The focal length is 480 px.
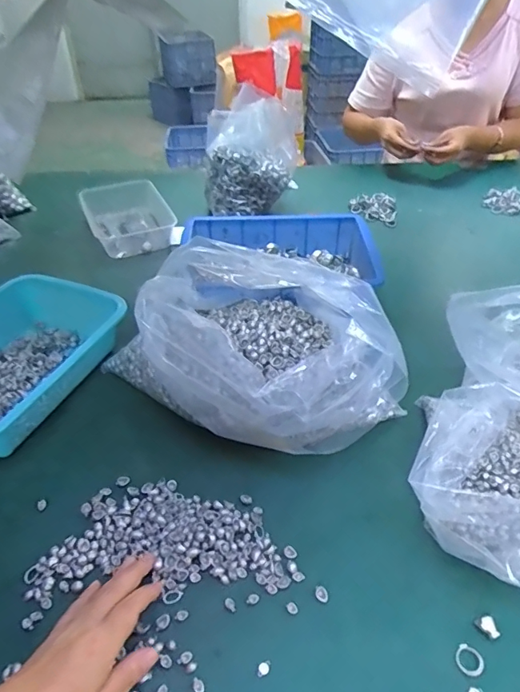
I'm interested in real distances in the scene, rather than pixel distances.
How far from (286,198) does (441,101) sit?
43.6 centimetres

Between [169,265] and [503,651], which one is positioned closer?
[503,651]

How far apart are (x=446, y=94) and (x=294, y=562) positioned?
3.509 ft

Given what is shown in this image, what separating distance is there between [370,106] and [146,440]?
100.7 centimetres

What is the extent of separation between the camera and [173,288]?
0.585 metres

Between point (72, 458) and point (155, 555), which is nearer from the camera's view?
point (155, 555)

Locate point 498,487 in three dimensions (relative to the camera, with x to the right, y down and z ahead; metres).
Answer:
(0.216, 0.129, 0.432)

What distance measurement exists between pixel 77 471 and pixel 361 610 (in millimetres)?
330

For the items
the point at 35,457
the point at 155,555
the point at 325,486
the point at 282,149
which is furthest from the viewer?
the point at 282,149

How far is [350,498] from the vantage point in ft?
1.620

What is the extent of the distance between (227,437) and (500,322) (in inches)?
14.02

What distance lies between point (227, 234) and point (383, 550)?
575 mm

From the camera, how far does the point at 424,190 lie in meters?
1.037

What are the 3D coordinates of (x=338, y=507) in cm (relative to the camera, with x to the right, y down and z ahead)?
(8.0, 16.5, 48.5)

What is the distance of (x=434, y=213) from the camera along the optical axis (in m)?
0.971

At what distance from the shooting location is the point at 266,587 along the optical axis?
17.02 inches

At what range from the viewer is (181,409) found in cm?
54.3

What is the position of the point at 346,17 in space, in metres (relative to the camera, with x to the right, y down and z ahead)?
(0.053, -0.201, 0.290)

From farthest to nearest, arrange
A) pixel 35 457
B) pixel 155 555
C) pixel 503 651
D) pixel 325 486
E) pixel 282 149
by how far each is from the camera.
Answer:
pixel 282 149, pixel 35 457, pixel 325 486, pixel 155 555, pixel 503 651

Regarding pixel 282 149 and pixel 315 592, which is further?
pixel 282 149

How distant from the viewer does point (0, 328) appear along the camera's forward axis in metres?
0.716

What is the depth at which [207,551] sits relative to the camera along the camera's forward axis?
45.5 centimetres

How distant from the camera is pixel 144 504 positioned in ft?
1.627
